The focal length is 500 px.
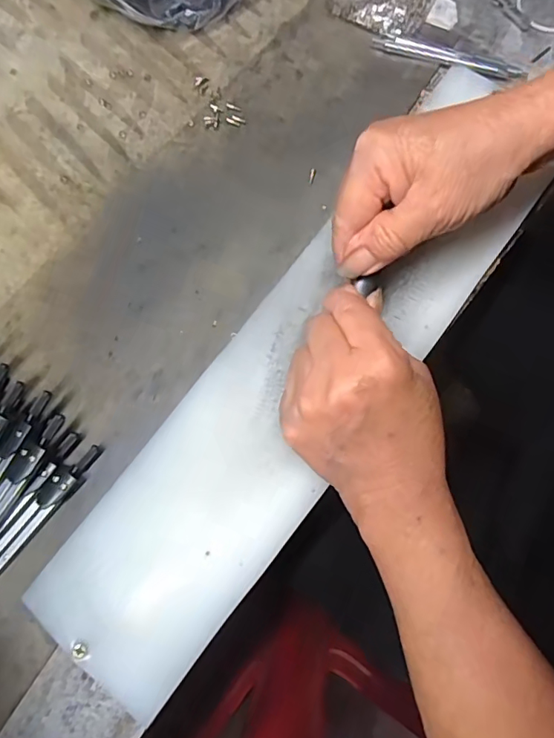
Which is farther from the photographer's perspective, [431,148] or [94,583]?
[94,583]

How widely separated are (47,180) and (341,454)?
10.28 inches

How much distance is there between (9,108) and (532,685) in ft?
1.466

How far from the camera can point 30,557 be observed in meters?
0.279

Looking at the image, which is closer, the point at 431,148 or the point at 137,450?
the point at 431,148

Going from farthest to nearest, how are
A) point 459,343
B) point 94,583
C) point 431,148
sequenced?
1. point 459,343
2. point 94,583
3. point 431,148

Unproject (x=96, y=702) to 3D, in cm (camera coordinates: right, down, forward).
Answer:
(-9.1, 17.1, 26.8)

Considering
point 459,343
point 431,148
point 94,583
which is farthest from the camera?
point 459,343

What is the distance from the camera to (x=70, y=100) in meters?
0.344

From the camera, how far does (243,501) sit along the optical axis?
27.2 centimetres

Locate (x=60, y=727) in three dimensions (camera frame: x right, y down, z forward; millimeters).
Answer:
(-109, 183, 268)

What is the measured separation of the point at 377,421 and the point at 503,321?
0.252m

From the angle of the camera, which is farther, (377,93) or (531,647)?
(377,93)

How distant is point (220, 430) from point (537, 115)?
0.707 feet

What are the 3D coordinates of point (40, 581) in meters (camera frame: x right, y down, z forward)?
(-0.123, 0.112, 0.277)

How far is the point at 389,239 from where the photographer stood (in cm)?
23.3

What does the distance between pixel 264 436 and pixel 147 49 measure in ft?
0.905

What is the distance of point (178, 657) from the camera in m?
0.262

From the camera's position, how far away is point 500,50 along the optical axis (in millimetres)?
314

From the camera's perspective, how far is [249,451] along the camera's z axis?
0.277 m

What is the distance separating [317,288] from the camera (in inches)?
11.45

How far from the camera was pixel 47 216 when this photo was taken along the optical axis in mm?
330

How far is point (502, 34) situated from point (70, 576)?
1.374 ft
